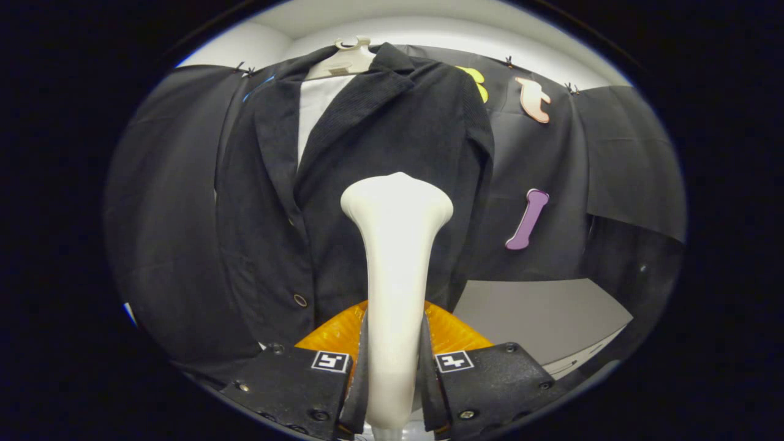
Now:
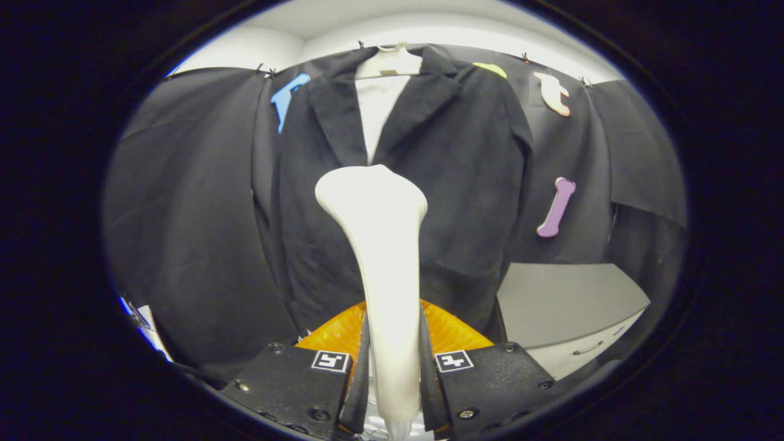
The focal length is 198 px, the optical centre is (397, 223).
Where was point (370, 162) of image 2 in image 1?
[299, 170]
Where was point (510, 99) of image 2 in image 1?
[473, 99]
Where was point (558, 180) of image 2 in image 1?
[530, 191]
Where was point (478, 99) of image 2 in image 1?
[431, 98]
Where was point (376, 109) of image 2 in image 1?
[314, 112]
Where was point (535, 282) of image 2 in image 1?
[496, 302]
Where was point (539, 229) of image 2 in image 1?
[507, 242]
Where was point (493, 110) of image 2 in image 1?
[447, 110]
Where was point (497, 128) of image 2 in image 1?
[449, 131]
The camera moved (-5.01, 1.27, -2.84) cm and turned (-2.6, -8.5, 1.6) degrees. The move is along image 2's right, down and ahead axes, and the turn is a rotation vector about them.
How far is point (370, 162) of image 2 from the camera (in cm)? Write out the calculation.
In image 1: (299, 170)
Lens distortion: too large to triangulate
Estimated depth ≈ 23.8 cm
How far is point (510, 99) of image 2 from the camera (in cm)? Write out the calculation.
In image 1: (473, 99)
Lens distortion: too large to triangulate
Estimated depth ≈ 20.7 cm
